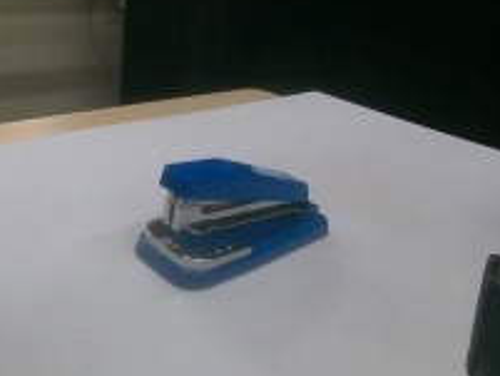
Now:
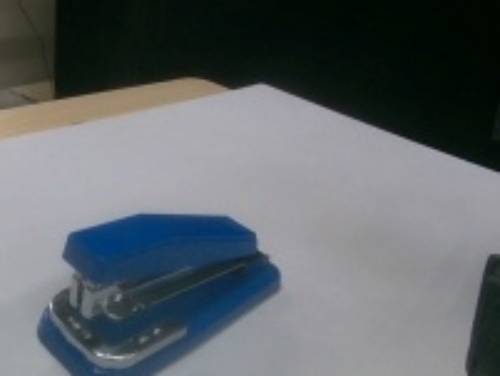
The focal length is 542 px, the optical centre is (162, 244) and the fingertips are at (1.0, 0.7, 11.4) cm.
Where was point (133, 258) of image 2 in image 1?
[214, 183]
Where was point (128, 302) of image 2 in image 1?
[206, 225]
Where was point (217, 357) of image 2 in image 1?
[276, 274]
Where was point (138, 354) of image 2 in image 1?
[214, 261]
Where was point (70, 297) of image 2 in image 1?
[163, 218]
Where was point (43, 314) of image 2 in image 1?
[139, 237]
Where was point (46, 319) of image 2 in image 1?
[141, 240]
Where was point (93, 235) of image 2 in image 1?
[183, 165]
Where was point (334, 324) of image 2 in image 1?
[374, 260]
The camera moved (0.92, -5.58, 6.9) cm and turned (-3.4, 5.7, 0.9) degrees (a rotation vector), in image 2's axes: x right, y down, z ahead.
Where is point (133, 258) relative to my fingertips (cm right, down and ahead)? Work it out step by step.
Match in image 1: (214, 183)
Lens distortion: small
With the camera's turn undone = (214, 183) rotated by (3.4, -5.7, -0.9) degrees = (159, 150)
Shift in y = 150 − 258 = -108 px
Pixels from centre = 150 − 244 = -94 px
Depth = (focal length × move down − pixels from centre × move ahead) / shift = (542 × (-5.58) − (-94) × 6.9) / (-108) = (-3024.36 − (-648.6)) / (-108) = -2375.76 / (-108) = 22.0 cm
Right of the camera = (x − centre x) × depth / focal length = (133 − 162) × 22.0 / 542 = -1.2 cm
Down from the camera = (y − centre y) × depth / focal length = (258 − 244) × 22.0 / 542 = 0.6 cm
Offset = (right, down, depth) − fingertips = (-1.2, 0.6, 22.0) − (1.0, 0.7, 11.4) = (-2.2, -0.1, 10.6) cm
Would closing now pinch that exact spot? no
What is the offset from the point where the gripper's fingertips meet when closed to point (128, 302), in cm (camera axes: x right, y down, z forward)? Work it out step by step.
Match in image 1: (206, 225)
Lens distortion: small
With the camera's turn undone = (206, 225) rotated by (3.4, -5.7, -0.9) degrees = (151, 193)
Shift in y = 193 − 302 = -109 px
Pixels from centre = 193 − 244 = -51 px
Depth = (focal length × move down − pixels from centre × move ahead) / shift = (542 × (-5.58) − (-51) × 6.9) / (-109) = (-3024.36 − (-351.9)) / (-109) = -2672.46 / (-109) = 24.5 cm
Right of the camera = (x − centre x) × depth / focal length = (128 − 162) × 24.5 / 542 = -1.5 cm
Down from the camera = (y − centre y) × depth / focal length = (302 − 244) × 24.5 / 542 = 2.6 cm
Offset = (right, down, depth) − fingertips = (-1.5, 2.6, 24.5) − (1.0, 0.7, 11.4) = (-2.5, 1.9, 13.1) cm
Would closing now pinch that exact spot? no
